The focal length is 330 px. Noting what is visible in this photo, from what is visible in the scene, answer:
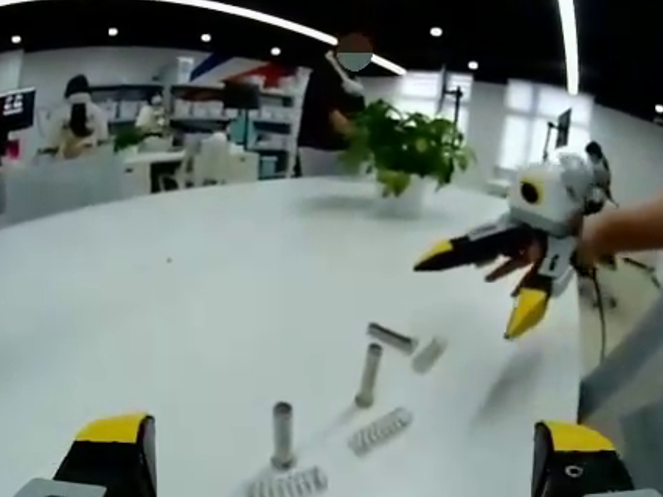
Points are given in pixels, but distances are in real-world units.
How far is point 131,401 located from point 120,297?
7.91 inches

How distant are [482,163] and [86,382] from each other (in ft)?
16.491

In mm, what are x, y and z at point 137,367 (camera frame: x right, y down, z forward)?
(-185, 108, 257)

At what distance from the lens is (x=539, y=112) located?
12.105ft

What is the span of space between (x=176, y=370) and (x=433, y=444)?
0.231 m

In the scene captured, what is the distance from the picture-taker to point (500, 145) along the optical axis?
13.687 ft

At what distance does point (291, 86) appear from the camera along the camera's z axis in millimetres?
5241

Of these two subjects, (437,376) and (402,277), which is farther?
(402,277)

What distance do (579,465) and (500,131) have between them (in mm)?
5025

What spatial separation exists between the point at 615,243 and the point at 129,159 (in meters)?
3.237

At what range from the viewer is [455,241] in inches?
13.64

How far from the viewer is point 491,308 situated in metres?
0.430

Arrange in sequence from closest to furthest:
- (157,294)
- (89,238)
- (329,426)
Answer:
(329,426)
(157,294)
(89,238)

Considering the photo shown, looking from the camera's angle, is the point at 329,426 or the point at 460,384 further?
the point at 460,384

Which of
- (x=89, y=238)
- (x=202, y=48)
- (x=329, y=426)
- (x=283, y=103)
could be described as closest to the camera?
(x=329, y=426)

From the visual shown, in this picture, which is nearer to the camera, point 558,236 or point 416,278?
point 558,236

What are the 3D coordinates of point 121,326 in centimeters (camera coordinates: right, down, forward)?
(-24.0, 8.4, 31.3)

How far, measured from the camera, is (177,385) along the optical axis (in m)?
0.246

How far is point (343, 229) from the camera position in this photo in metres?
0.746

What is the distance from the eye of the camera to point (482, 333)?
1.201ft

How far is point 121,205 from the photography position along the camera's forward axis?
0.846m

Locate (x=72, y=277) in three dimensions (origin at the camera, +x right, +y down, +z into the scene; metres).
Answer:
(-0.415, 0.037, 0.404)

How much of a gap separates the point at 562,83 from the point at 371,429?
201.26 inches
